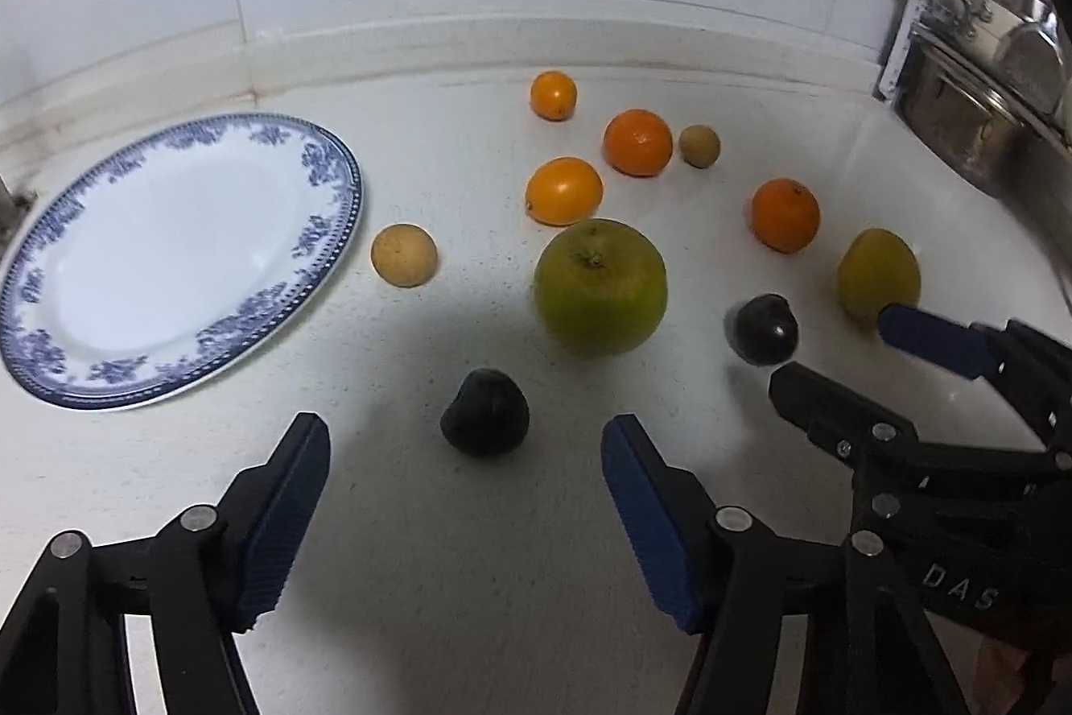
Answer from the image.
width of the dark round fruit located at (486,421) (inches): 1.0
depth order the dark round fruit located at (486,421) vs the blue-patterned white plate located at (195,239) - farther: blue-patterned white plate
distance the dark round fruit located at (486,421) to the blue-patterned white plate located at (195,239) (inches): 7.0
